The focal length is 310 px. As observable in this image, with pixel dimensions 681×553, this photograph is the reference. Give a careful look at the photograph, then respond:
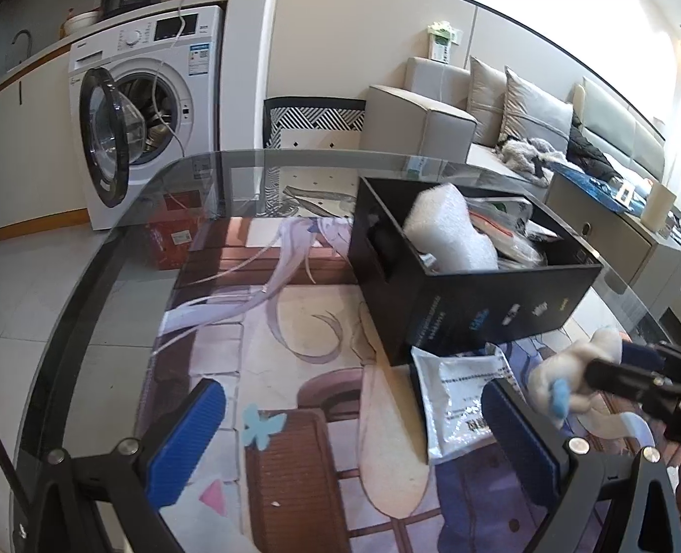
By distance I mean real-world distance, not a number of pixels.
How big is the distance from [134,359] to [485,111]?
160.2 cm

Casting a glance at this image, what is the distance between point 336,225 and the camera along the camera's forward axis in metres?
0.309

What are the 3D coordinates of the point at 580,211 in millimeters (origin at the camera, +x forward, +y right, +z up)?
(667, 687, 199)

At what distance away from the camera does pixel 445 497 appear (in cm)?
11.9

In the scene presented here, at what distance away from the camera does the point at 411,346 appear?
6.75 inches

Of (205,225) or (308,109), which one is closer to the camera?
(205,225)

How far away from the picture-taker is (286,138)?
58.22 inches

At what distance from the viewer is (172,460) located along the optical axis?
0.064 metres

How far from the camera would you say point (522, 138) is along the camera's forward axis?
1.108 m

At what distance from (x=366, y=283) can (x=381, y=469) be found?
0.129 meters

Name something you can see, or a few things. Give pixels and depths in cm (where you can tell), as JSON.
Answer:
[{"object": "washing machine", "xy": [148, 111], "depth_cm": 80.0}, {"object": "plush toy", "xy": [576, 374], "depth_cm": 13.0}, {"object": "clear plastic pouch", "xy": [456, 399]}, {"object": "black box", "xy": [481, 310], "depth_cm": 16.5}, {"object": "sofa", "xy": [488, 158], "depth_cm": 108.4}]

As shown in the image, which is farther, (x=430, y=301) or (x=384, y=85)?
(x=384, y=85)

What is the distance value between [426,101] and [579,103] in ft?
4.726

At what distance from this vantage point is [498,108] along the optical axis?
3.892 ft

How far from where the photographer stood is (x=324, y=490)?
0.121 metres

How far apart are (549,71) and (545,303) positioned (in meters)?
2.104

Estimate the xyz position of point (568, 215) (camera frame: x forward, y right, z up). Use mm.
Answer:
(717, 678, 194)

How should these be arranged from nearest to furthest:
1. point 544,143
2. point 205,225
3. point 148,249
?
1. point 148,249
2. point 205,225
3. point 544,143
